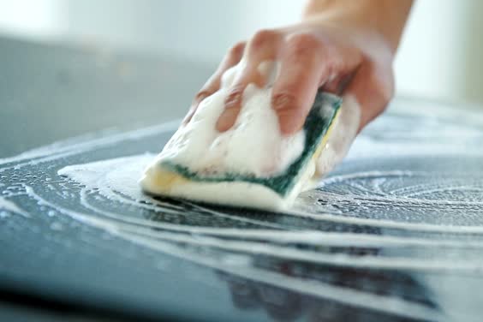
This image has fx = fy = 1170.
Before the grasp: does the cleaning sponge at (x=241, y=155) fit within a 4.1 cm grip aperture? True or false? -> false
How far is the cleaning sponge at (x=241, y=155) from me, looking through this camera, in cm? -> 56.9 cm
